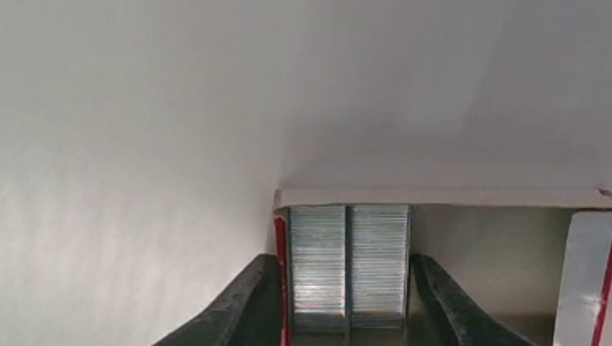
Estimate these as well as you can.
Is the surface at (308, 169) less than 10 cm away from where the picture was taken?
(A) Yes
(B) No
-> B
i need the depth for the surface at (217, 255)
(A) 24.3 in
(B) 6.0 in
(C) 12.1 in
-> B
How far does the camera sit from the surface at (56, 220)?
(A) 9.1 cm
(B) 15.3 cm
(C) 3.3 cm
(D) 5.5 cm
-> B
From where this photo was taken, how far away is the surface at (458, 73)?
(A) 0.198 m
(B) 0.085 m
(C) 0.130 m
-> C
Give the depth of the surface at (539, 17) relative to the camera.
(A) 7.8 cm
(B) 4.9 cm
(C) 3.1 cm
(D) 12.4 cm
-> D
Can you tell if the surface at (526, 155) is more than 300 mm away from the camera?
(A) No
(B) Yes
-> A
